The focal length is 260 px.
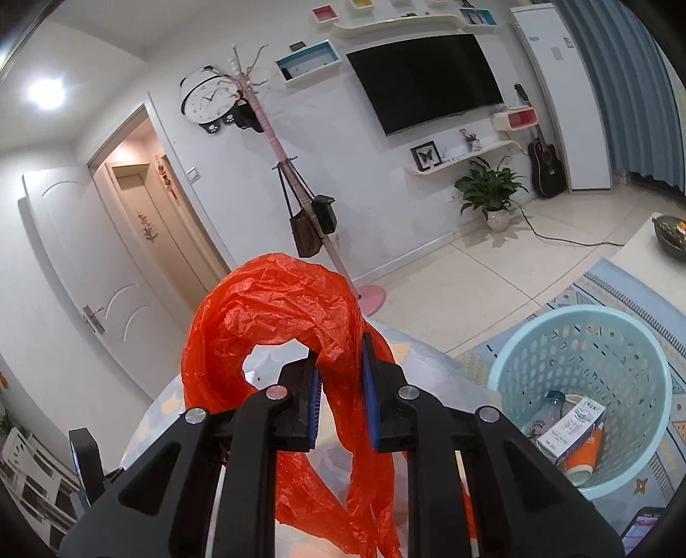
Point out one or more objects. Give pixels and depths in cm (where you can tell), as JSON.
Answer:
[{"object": "potted plant", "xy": [491, 189], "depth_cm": 146.7}, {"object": "light blue basket", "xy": [536, 339], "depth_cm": 28.7}, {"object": "orange plastic bag", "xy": [275, 309], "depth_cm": 9.8}, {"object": "bottle", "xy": [547, 410], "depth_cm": 30.6}, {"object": "pink coat stand", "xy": [275, 142], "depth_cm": 124.7}, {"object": "white carton", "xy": [573, 429]}]

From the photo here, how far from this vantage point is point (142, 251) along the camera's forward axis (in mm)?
1767

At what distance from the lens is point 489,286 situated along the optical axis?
1.28 metres

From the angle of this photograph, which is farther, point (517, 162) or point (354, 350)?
point (517, 162)

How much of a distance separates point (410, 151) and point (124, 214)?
7.664 ft

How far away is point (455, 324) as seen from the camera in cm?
119.9

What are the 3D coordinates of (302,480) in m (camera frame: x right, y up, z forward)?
(-0.023, -0.116, 0.119)

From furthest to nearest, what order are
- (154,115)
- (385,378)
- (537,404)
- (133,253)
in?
(133,253)
(154,115)
(537,404)
(385,378)

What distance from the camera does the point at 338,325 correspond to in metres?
0.10

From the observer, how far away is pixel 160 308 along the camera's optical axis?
68.44 inches

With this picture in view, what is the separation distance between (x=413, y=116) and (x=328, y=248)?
101.0 centimetres

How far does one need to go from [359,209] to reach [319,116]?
662mm

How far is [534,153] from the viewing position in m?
1.56

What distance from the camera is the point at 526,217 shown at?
162.1 cm

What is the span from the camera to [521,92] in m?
1.38

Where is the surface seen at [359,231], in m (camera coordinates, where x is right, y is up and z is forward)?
(0.111, 0.314, 1.739)

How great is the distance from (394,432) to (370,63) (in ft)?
5.92

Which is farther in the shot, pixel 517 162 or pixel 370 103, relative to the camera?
pixel 517 162
